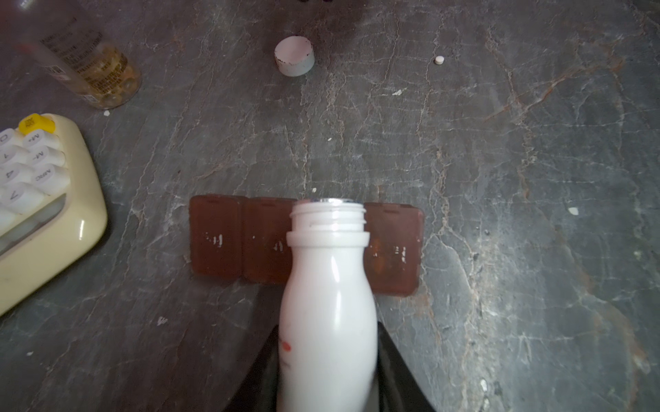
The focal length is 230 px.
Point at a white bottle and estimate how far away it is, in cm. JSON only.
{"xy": [328, 328], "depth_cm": 6.7}
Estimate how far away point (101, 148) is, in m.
0.188
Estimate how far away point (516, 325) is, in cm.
11.3
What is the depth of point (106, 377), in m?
0.125
